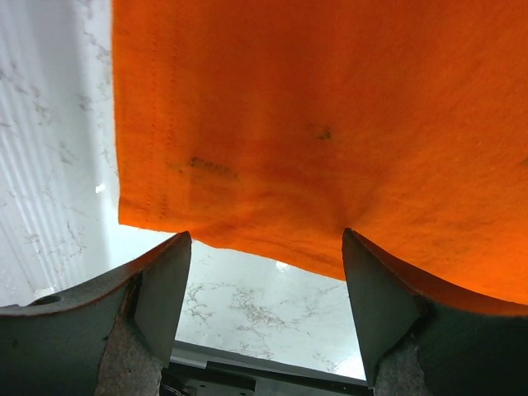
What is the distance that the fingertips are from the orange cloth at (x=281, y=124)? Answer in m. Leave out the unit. 0.055
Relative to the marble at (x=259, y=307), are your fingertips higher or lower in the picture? higher
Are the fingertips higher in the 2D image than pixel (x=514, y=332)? yes
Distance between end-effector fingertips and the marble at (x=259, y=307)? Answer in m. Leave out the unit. 0.088
